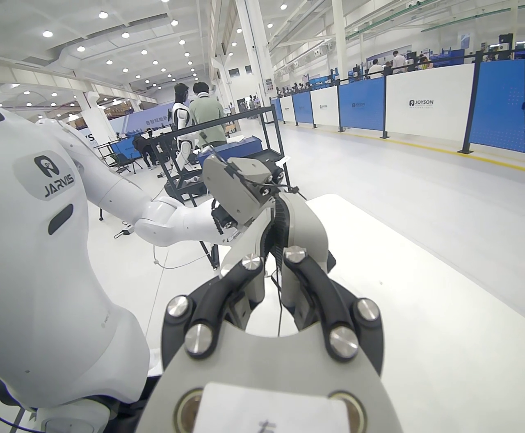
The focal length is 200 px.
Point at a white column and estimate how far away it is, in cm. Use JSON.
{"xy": [93, 115], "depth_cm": 494.5}
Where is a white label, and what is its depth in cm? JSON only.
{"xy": [227, 409], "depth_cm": 4.3}
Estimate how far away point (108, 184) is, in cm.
38.1
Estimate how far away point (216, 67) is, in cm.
594.8
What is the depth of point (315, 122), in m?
5.517
